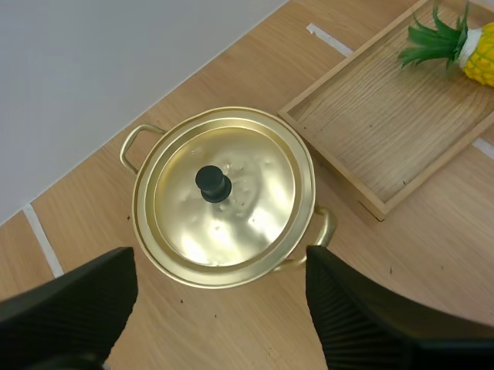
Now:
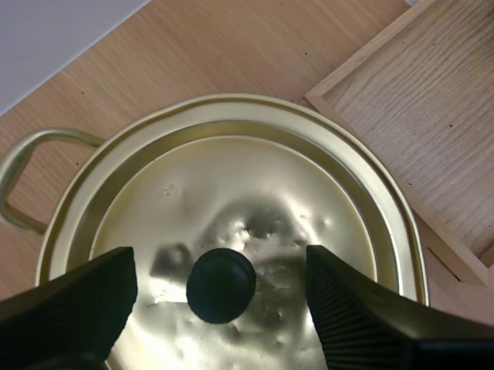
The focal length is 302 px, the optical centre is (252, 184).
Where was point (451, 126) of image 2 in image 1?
[371, 126]
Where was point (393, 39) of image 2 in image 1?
[335, 79]
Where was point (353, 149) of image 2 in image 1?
[283, 128]
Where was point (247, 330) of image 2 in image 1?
[225, 209]
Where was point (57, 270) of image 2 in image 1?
[142, 190]
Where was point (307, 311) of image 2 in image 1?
[255, 203]
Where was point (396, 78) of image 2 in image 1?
[337, 100]
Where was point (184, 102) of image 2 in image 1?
[204, 112]
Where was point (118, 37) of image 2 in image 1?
[179, 91]
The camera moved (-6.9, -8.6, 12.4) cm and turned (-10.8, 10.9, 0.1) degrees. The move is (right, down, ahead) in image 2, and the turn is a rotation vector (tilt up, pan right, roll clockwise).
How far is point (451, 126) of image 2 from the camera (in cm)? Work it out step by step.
Match in image 1: (371, 126)
Lens distortion: small
With the camera's turn undone = (371, 126) rotated by (10.8, -10.9, -0.1) degrees = (313, 69)
Disparity in x = 313 − 451 = -138 px
Pixels from centre = 313 − 252 = 61 px
Depth = (focal length × move right − pixels from centre × move ahead) ÷ disparity = (302 × (-6.9) − 61 × 12.4) ÷ (-138) = (-2083.8 − 756.4) ÷ (-138) = -2840.2 ÷ (-138) = 20.6 cm
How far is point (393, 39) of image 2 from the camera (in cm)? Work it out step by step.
Match in image 1: (335, 79)
Lens distortion: small
With the camera's turn undone = (335, 79) rotated by (10.8, -10.9, -0.1) degrees = (280, 15)
Disparity in x = 280 − 393 = -113 px
Pixels from centre = 280 − 252 = 28 px
Depth = (focal length × move right − pixels from centre × move ahead) ÷ disparity = (302 × (-6.9) − 28 × 12.4) ÷ (-113) = (-2083.8 − 347.2) ÷ (-113) = -2431 ÷ (-113) = 21.5 cm
